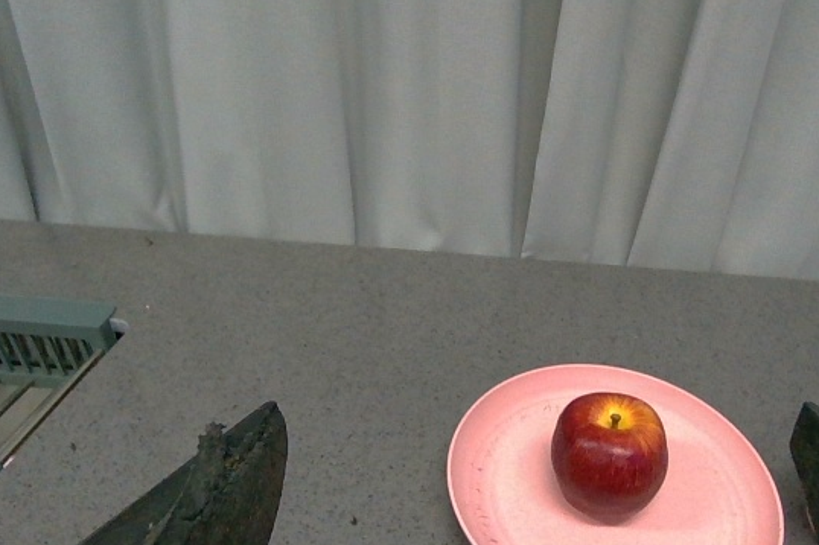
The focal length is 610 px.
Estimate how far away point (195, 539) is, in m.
0.071
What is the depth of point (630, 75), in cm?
61.4
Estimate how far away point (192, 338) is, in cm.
57.4
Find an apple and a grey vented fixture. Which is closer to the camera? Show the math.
Apple: at (608, 437), depth: about 38.4 cm
Grey vented fixture: at (46, 340), depth: about 60.3 cm
Depths: 38.4 < 60.3
Closer: apple
